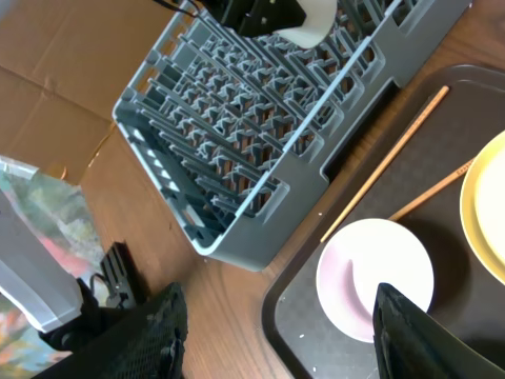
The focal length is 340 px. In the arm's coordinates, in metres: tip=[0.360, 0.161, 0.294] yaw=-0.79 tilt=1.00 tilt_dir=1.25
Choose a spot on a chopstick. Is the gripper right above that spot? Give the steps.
Chopstick: at (443, 91)
Going straight down, the gripper lands at: (463, 332)
Gap right in the picture ≈ 0.031 m, after correcting for the viewing angle (in raw pixels, the point is left of the landing spot)
Gap up in the picture ≈ 0.263 m
Picture right, in the arm's axes = (cos(yaw), sin(yaw)) = (cos(-0.79), sin(-0.79)) = (0.704, -0.710)
Picture up, in the arm's axes = (-sin(yaw), cos(yaw)) = (0.710, 0.704)
Move = gap right · picture right + gap up · picture up = 0.031 · (0.704, -0.710) + 0.263 · (0.710, 0.704) = (0.209, 0.163) m
New position = tip + move = (0.360, 0.161) + (0.209, 0.163) = (0.569, 0.324) m
Distance to move = √(0.209² + 0.163²) = 0.265 m
Lined up (within 0.02 m)? 0.265 ≥ 0.02, so no
